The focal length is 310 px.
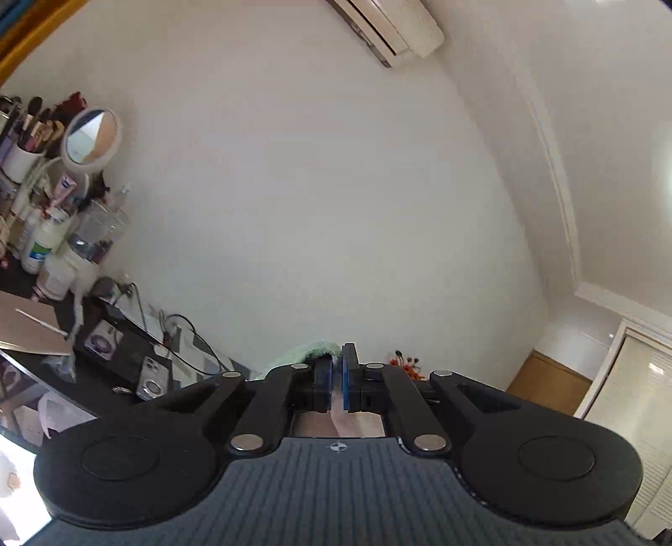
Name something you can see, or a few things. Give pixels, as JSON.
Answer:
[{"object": "black dresser", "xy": [105, 361]}, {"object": "garment", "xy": [313, 351]}, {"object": "round mirror", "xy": [90, 137]}]

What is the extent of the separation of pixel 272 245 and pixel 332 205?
27.3 centimetres

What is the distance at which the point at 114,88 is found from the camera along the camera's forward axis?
65.1 cm

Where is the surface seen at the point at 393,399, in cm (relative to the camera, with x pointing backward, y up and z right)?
(-7.9, -3.3, 1.5)

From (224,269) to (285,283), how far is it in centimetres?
23.6

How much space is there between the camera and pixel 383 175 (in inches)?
48.02

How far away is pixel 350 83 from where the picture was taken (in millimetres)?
1035

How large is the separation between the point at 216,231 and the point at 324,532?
1035 millimetres

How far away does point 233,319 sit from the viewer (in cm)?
109.1

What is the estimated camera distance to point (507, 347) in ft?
7.198

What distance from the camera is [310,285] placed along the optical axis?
120.3cm

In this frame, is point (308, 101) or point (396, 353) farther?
point (396, 353)

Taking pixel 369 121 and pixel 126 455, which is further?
pixel 369 121

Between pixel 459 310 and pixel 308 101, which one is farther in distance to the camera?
pixel 459 310

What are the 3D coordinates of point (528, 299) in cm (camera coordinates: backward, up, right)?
(-215.1, -18.7, 151.3)

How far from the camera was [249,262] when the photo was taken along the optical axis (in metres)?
1.062

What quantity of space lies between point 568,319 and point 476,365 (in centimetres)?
119.7

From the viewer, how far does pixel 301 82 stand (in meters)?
0.953
